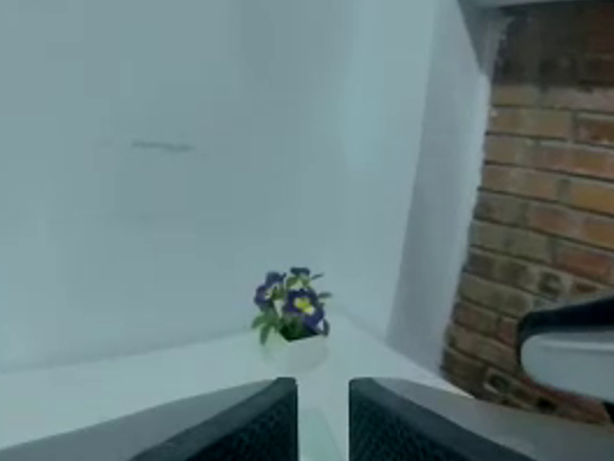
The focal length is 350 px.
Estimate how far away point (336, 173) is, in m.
0.660
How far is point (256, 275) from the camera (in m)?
0.585
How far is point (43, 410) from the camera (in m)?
0.314
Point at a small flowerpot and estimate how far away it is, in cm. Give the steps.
Location: (289, 357)
Edge pixels: (263, 353), (326, 357)
Size in the image = sqrt((326 - 263)**2 + (357 - 353)**2) = 63 px
Actual size ~ 9.1 cm
Distance from the camera = focal length * actual size / size in the image = 350 * 9.1 / 63 = 50.6 cm
